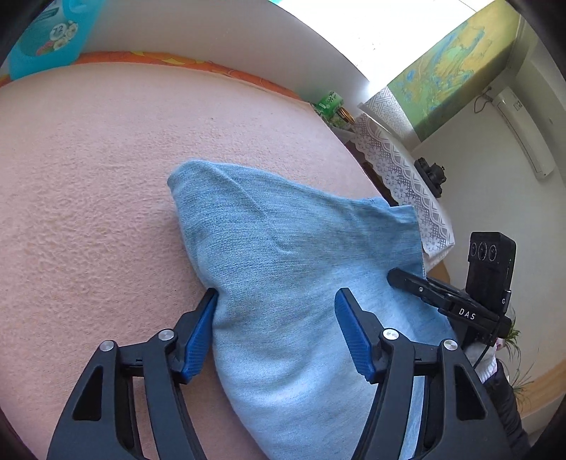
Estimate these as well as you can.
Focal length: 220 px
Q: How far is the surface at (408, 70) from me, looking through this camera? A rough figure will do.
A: around 55 centimeters
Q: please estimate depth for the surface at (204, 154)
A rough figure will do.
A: around 20 centimeters
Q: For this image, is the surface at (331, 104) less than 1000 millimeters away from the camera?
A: yes
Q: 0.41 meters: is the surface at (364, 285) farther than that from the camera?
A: no
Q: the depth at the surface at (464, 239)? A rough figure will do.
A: around 156 centimeters
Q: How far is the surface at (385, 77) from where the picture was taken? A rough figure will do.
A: around 61 centimeters
